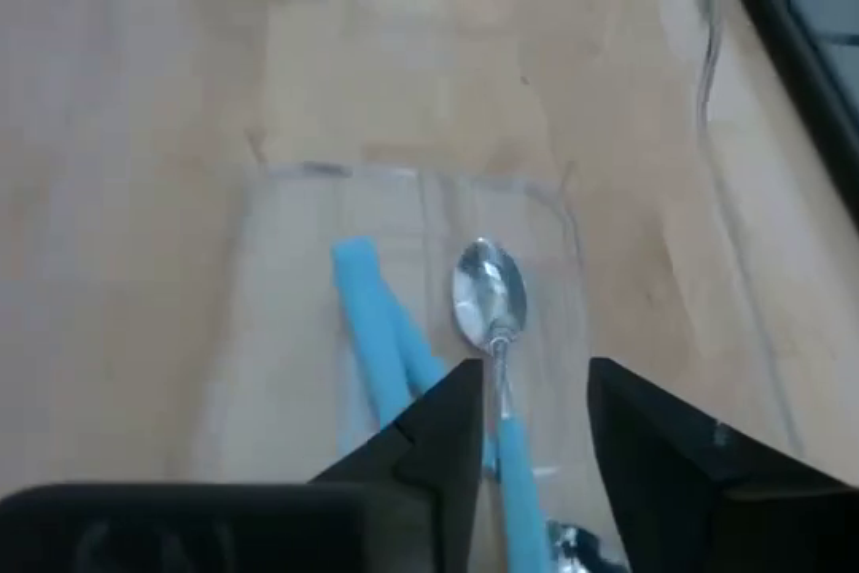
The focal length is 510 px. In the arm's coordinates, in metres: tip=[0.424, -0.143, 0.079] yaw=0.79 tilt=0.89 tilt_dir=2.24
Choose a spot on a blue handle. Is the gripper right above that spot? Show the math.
Blue handle: pixel (530, 518)
Where the gripper would land: (479, 457)
Error right in the picture: about 0.015 m
Error up in the picture: about -0.022 m
Picture right, in the arm's axes = (cos(yaw), sin(yaw)) = (cos(0.79), sin(0.79)) = (0.704, 0.710)
Picture up, in the arm's axes = (-sin(yaw), cos(yaw)) = (-0.710, 0.704)
Move = error right * picture right + error up * picture up = 0.015 * (0.704, 0.710) + (-0.022) * (-0.710, 0.704) = (0.026, -0.005) m
Goal = tip + move = (0.424, -0.143) + (0.026, -0.005) = (0.450, -0.148) m
Length of the move = sqrt(0.026^2 + (-0.005)^2) = 0.026 m
Lined up (within 0.02 m)? 0.026 >= 0.02, so no
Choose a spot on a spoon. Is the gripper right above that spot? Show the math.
Spoon: pixel (490, 300)
Where the gripper would land: (479, 457)
Error right in the picture: about 0.002 m
Error up in the picture: about 0.059 m
Picture right, in the arm's axes = (cos(yaw), sin(yaw)) = (cos(0.79), sin(0.79)) = (0.704, 0.710)
Picture up, in the arm's axes = (-sin(yaw), cos(yaw)) = (-0.710, 0.704)
Move = error right * picture right + error up * picture up = 0.002 * (0.704, 0.710) + 0.059 * (-0.710, 0.704) = (-0.040, 0.043) m
Goal = tip + move = (0.424, -0.143) + (-0.040, 0.043) = (0.384, -0.100) m
Length of the move = sqrt((-0.040)^2 + 0.043^2) = 0.059 m
Lined up (within 0.02 m)? 0.059 >= 0.02, so no
